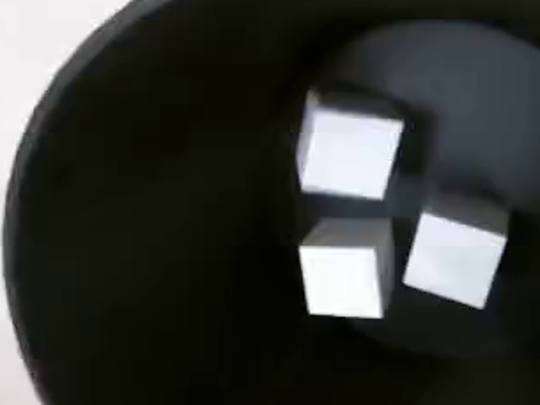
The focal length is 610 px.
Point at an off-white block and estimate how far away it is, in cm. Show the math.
Position in the image: (351, 135)
Edges: (299, 139), (395, 155)
Span in pixels = sqrt((395 - 299)^2 + (155 - 139)^2) = 97 px
Physical span: about 3.1 cm
Depth = focal length * physical span / span in pixels = 610 * 3.1 / 97 = 19.5 cm
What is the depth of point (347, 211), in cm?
21.7
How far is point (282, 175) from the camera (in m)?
0.221
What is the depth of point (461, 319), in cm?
21.9
